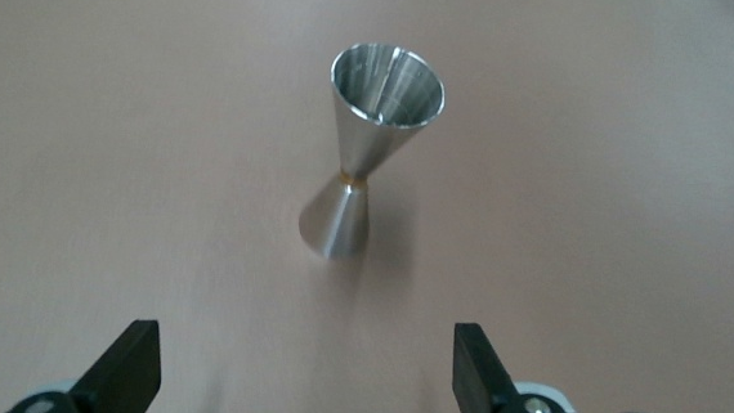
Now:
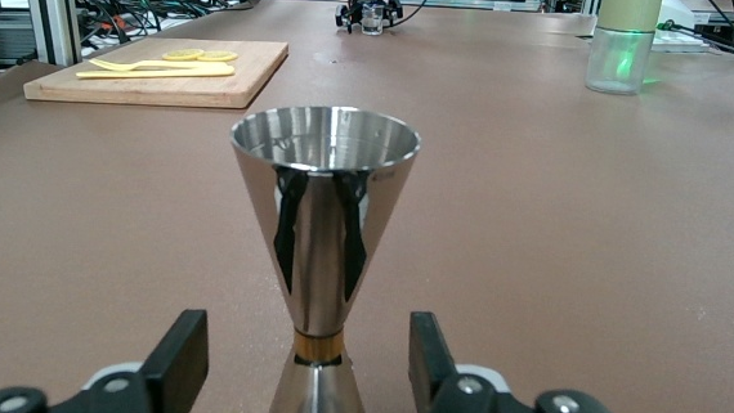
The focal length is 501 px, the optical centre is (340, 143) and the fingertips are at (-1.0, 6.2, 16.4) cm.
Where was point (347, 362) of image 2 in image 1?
[366, 190]
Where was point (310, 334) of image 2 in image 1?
[349, 173]
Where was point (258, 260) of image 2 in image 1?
[305, 72]
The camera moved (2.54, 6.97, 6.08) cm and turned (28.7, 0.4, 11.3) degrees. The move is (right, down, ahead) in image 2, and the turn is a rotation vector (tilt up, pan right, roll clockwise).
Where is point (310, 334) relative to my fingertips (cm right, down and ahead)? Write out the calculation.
In image 1: (349, 173)
Lens distortion: small
With the camera's turn undone = (349, 173) rotated by (-28.7, -0.4, -11.3) degrees = (382, 453)
Shift in y = 453 − 334 = 119 px
Pixels from centre = 453 − 143 = 310 px
Depth = (focal length × move down − pixels from centre × move ahead) ÷ shift = (501 × 6.97 − 310 × 6.08) ÷ 119 = (3491.97 − 1884.8) ÷ 119 = 1607.17 ÷ 119 = 13.5 cm
Right of the camera = (x − centre x) × depth ÷ focal length = (310 − 340) × 13.5 ÷ 501 = -0.8 cm
Down from the camera = (y − centre y) × depth ÷ focal length = (334 − 143) × 13.5 ÷ 501 = 5.1 cm
From the fingertips = (right, down, depth) − fingertips = (-0.8, 5.1, 13.5) − (-1.0, 6.2, 16.4) = (0.2, -1.1, -2.9) cm
Between the fingers? maybe
